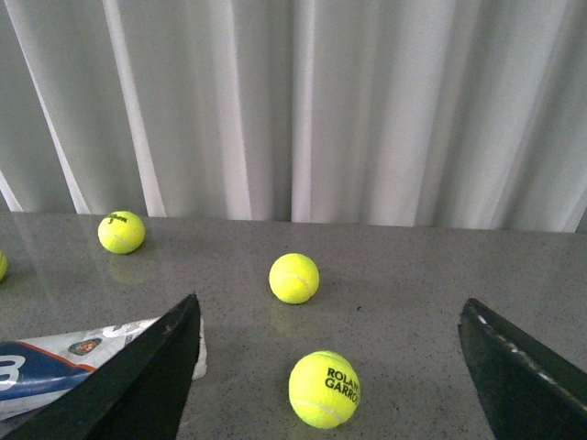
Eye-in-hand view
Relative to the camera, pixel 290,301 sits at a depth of 489 millimeters.
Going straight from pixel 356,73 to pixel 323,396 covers 475 millimeters.
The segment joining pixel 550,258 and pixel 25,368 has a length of 730 millimeters.
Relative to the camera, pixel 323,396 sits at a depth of 320 millimeters.
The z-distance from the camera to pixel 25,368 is 322 millimeters.
